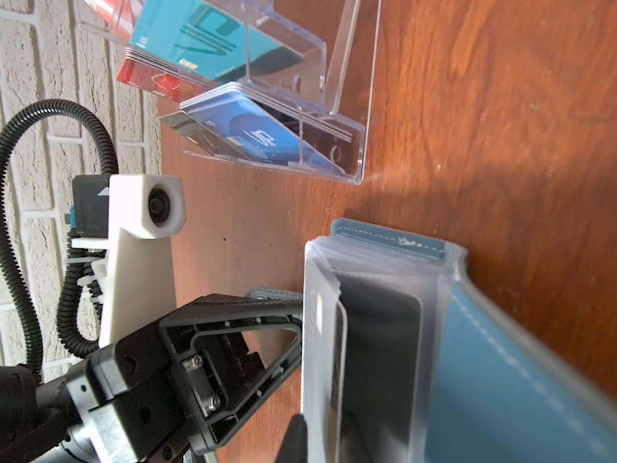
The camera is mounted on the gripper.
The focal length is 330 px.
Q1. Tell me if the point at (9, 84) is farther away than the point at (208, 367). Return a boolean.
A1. True

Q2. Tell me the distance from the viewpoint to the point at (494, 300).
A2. 95 mm.

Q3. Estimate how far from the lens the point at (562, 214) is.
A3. 80 mm.

